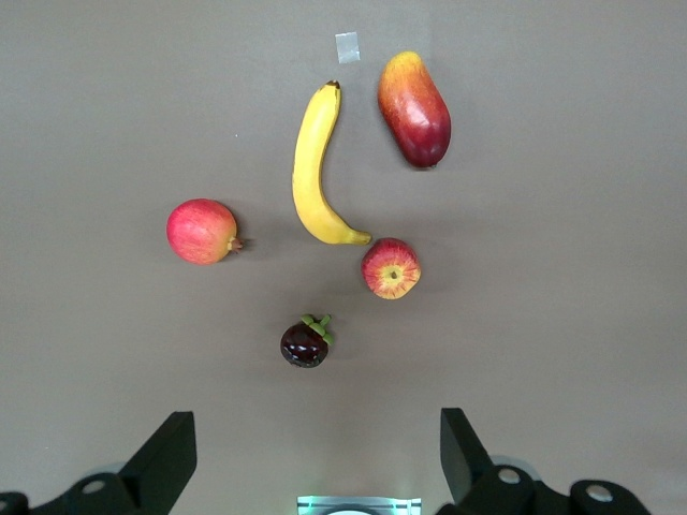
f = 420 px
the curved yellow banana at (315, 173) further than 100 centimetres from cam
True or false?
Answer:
False
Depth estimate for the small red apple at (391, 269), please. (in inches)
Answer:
Looks like 18.5 inches.
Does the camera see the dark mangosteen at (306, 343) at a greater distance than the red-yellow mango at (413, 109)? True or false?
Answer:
True
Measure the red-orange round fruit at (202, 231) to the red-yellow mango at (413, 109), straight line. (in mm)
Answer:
My estimate is 262 millimetres.
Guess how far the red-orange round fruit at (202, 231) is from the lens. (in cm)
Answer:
It's about 46.1 centimetres away.
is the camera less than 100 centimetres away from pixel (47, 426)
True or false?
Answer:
True
